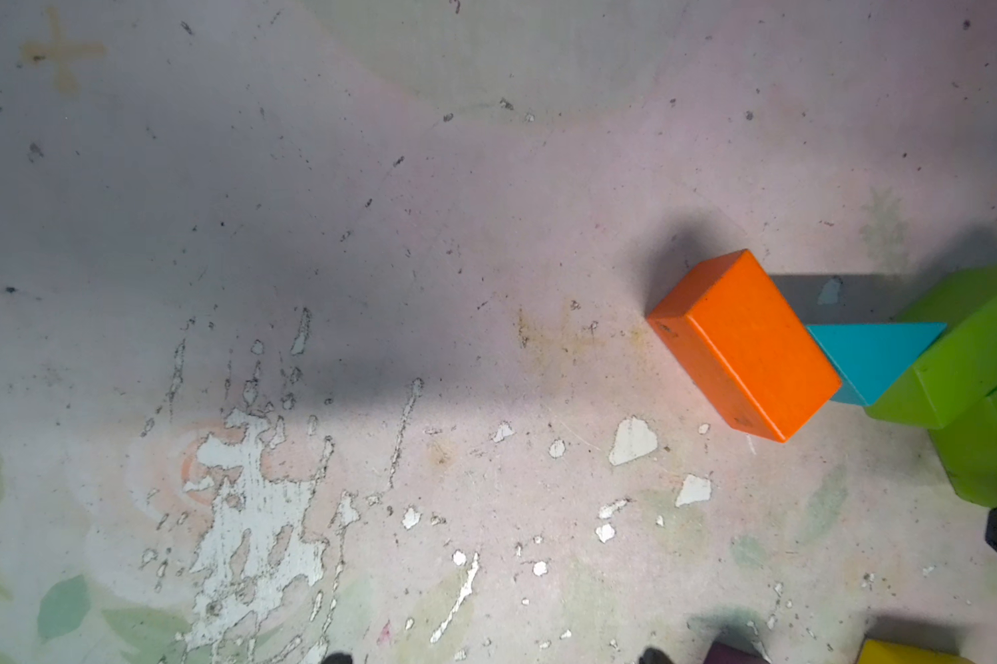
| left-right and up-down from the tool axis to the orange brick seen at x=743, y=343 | right by 8.2 cm, up by 3.4 cm |
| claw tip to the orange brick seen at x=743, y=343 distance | 11.8 cm |
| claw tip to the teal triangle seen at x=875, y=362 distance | 16.0 cm |
